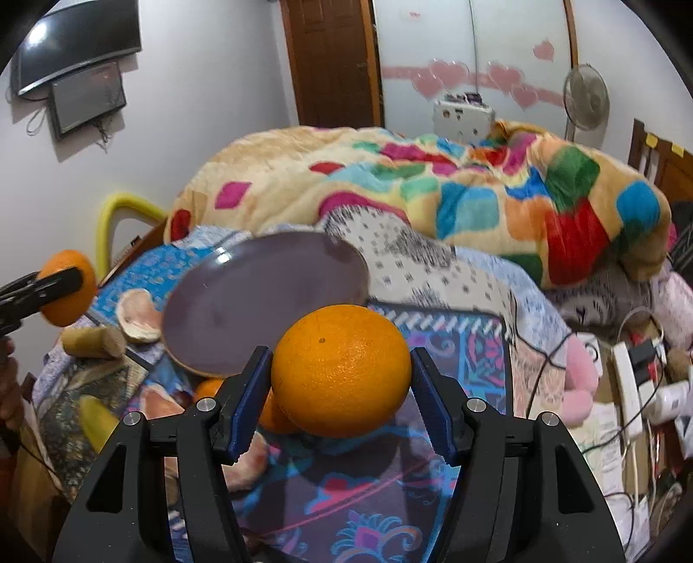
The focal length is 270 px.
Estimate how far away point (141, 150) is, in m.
0.984
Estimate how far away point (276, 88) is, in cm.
202.5
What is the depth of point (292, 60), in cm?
189.3
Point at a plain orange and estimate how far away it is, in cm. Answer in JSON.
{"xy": [342, 368], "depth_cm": 9.3}
